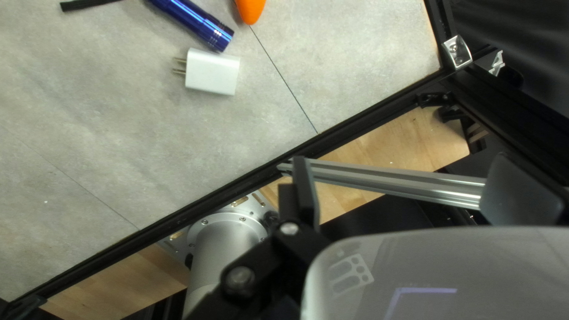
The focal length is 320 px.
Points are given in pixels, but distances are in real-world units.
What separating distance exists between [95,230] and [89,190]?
7.6cm

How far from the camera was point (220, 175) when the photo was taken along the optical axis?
431mm

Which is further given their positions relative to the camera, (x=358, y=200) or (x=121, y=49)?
(x=358, y=200)

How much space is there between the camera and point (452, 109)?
1.267ft

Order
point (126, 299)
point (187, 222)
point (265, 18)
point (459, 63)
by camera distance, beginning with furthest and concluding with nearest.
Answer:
point (126, 299)
point (187, 222)
point (459, 63)
point (265, 18)

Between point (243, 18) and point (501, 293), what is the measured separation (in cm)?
30.3

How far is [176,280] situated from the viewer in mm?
550

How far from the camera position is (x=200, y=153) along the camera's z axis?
409 mm

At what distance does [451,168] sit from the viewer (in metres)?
0.475

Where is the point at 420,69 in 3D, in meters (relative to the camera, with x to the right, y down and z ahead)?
(0.158, -0.106, 0.366)

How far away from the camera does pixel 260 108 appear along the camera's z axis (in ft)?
1.244

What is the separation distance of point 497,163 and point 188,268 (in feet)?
1.554

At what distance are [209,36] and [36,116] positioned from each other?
22.8 cm

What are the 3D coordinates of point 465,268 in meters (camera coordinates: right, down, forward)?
(0.041, 0.024, 0.072)

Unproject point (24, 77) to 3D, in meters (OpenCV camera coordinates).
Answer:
(-0.275, -0.090, 0.339)

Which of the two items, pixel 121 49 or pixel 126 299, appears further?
pixel 126 299

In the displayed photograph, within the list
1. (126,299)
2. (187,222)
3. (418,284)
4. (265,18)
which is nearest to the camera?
(418,284)

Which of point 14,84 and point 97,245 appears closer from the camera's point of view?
point 14,84

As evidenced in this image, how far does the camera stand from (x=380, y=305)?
66mm

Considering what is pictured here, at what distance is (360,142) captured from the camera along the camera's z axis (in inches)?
16.46

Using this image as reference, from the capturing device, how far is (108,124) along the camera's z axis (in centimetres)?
37.7

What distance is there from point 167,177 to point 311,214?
355 millimetres

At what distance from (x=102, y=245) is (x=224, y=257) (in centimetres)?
21.4
